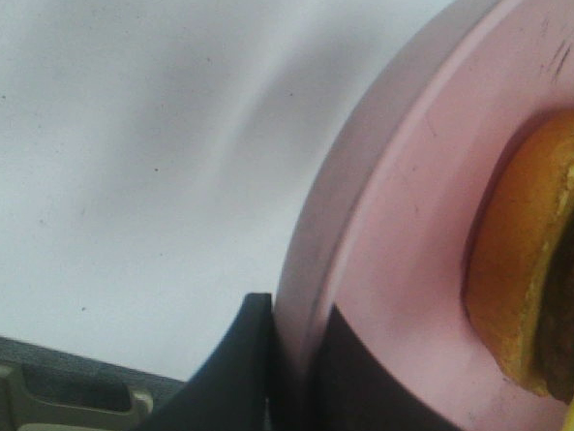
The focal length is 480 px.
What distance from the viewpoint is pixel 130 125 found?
0.662ft

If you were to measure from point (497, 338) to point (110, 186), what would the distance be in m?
0.157

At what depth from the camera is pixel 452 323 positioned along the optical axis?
154mm

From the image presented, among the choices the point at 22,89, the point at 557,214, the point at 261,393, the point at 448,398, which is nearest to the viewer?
the point at 261,393

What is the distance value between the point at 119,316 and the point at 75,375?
0.032 m

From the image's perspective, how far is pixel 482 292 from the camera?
0.149 meters

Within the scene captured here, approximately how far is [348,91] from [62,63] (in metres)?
0.141

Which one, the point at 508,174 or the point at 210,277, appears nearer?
the point at 508,174

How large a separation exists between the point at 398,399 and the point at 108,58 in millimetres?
171

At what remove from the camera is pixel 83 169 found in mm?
197

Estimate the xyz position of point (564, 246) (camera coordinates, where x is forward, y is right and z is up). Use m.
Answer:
(0.135, 0.077, -0.008)

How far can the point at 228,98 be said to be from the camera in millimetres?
222

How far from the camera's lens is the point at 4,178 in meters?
0.183

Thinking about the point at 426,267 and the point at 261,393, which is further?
the point at 426,267

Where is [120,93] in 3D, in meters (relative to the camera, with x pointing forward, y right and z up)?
(0.196, -0.068, 0.050)

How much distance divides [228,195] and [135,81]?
2.68 inches

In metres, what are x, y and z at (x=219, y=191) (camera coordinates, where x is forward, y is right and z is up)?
(0.232, -0.033, 0.012)

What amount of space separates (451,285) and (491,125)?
0.163ft

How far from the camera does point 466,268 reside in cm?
15.4

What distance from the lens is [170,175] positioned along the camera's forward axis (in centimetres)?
21.8

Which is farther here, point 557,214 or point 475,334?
point 475,334

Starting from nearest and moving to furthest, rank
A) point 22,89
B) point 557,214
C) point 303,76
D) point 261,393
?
point 261,393 < point 557,214 < point 22,89 < point 303,76

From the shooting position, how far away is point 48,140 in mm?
187
